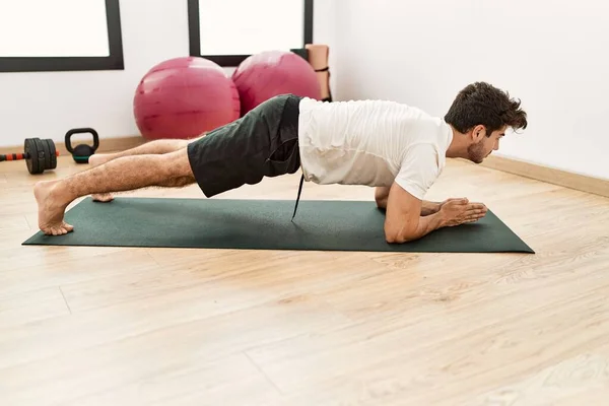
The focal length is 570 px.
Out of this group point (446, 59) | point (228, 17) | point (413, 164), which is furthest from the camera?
point (228, 17)

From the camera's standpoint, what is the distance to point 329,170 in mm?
2232

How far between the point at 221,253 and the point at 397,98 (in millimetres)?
2648

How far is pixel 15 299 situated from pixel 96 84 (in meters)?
2.69

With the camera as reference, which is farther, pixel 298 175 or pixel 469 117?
pixel 298 175

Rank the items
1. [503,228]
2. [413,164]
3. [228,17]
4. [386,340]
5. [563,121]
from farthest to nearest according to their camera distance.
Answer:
1. [228,17]
2. [563,121]
3. [503,228]
4. [413,164]
5. [386,340]

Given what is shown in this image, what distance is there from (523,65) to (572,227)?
1230 mm

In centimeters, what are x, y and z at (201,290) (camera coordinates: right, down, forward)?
(-33, 28, 180)

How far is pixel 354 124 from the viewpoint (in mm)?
2174

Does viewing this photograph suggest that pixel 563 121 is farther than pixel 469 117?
Yes

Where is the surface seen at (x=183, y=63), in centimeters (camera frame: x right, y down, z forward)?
(-81, -93, 377)

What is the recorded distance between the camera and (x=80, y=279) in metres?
1.87

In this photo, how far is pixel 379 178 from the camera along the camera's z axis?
89.1 inches

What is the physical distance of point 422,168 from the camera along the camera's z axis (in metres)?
2.05

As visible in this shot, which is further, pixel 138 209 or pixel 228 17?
pixel 228 17

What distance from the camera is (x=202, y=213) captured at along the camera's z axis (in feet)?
8.48

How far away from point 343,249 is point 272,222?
0.43 meters

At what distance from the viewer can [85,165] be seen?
370cm

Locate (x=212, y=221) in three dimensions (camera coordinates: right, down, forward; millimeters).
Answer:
(-401, 82, 2469)

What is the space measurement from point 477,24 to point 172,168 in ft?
7.65

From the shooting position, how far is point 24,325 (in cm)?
157

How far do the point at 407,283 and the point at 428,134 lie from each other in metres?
0.58

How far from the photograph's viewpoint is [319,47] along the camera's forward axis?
4.62 m
